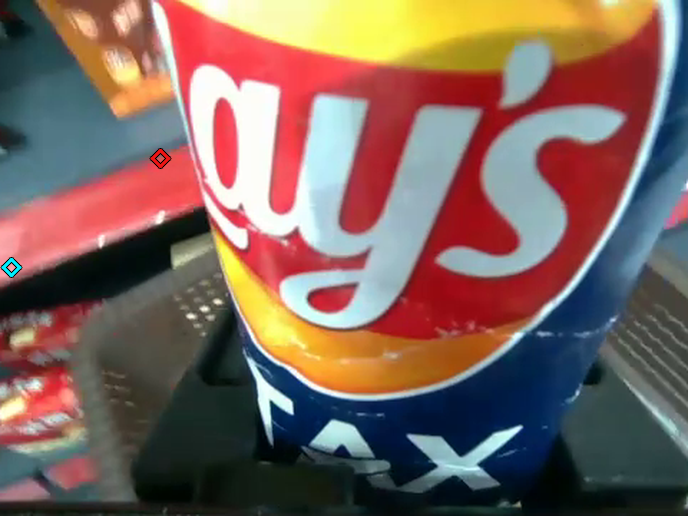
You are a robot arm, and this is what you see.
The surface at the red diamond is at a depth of 32 centimetres.
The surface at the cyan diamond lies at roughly 33 centimetres from the camera.
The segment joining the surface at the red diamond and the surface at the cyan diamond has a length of 13 centimetres.
